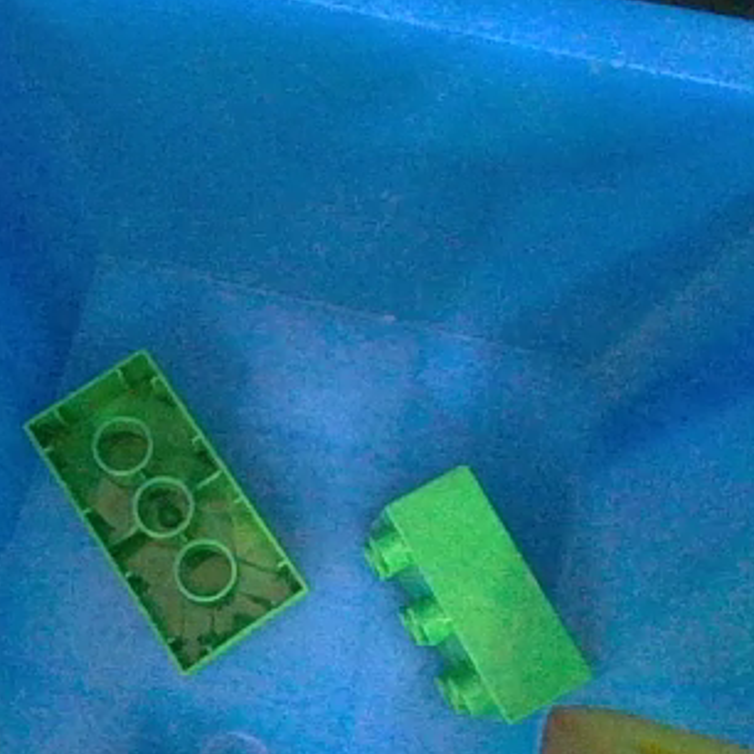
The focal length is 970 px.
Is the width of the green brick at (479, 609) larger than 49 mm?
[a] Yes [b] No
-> b
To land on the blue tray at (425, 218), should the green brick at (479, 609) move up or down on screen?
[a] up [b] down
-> a
